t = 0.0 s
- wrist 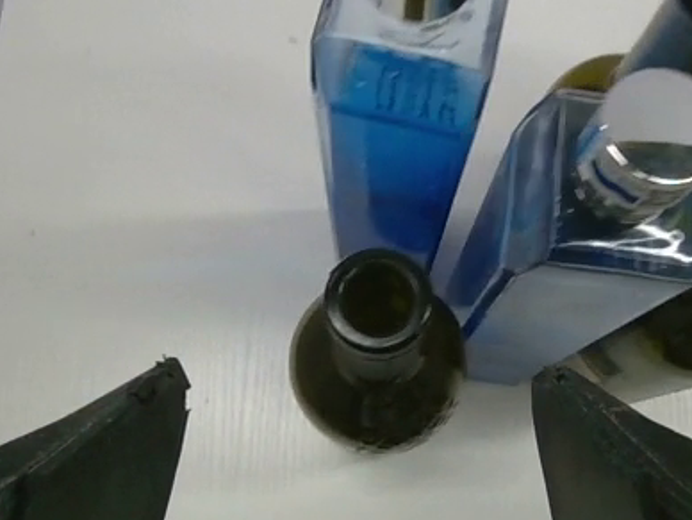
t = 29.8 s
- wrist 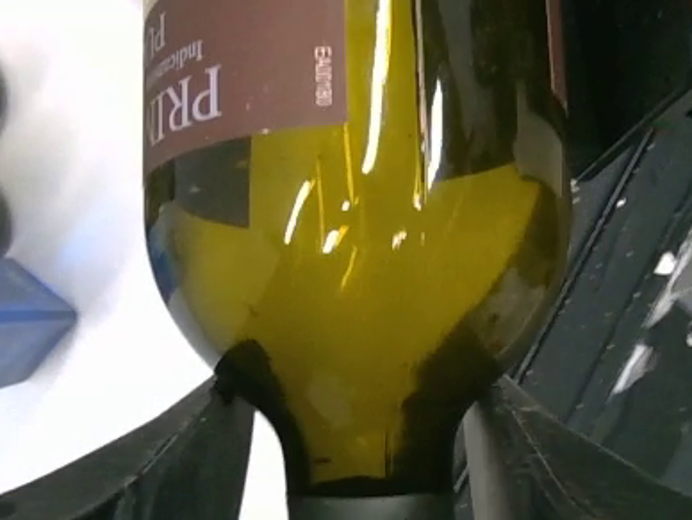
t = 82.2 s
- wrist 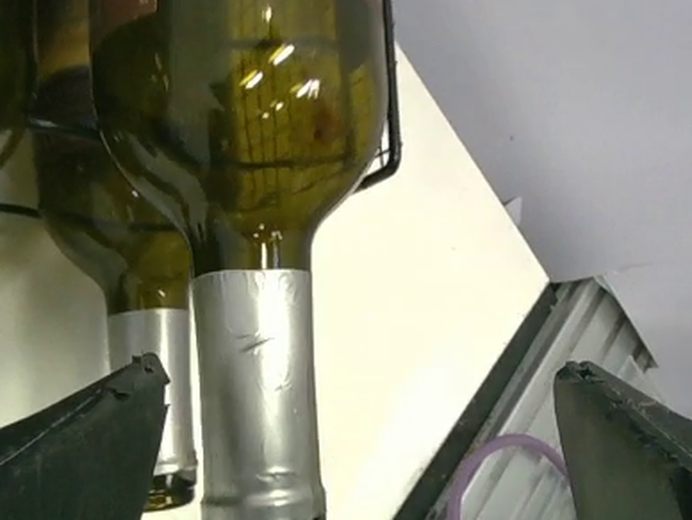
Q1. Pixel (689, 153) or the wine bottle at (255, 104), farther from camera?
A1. pixel (689, 153)

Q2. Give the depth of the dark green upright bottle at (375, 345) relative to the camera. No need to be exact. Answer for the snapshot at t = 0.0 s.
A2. 0.19 metres

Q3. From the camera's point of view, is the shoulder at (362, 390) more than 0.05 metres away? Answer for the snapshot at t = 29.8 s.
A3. yes

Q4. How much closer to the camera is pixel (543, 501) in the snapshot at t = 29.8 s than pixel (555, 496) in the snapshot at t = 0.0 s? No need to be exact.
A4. 0.05 metres

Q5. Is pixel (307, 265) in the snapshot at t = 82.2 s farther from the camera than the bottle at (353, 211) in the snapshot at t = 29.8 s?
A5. yes

